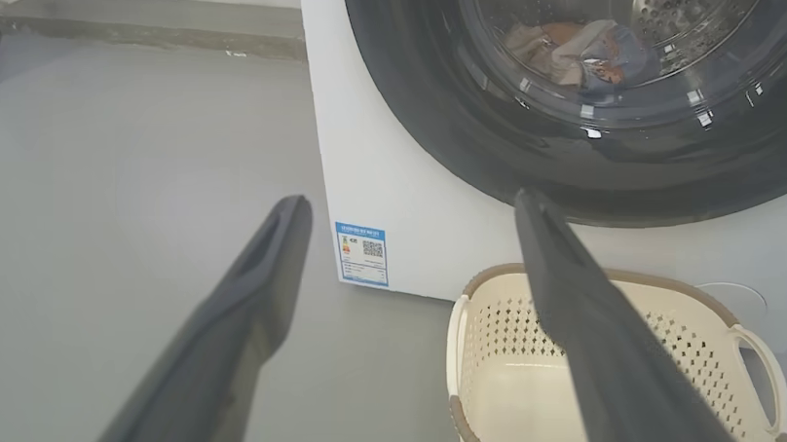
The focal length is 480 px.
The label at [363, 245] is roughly 7.2 centimetres across.
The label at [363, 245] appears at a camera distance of 67.0 centimetres.
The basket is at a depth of 58.1 centimetres.
